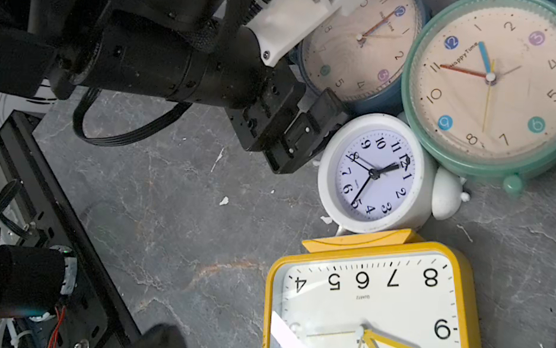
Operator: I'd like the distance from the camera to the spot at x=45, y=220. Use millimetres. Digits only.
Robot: 555
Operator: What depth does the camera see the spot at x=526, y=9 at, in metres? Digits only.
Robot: 0.23
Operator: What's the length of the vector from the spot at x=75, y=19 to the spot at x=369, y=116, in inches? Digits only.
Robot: 8
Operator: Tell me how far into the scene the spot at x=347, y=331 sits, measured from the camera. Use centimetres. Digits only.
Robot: 29
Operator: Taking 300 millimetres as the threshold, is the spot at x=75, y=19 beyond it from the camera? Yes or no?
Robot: No
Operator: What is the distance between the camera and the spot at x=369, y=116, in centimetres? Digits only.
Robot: 30
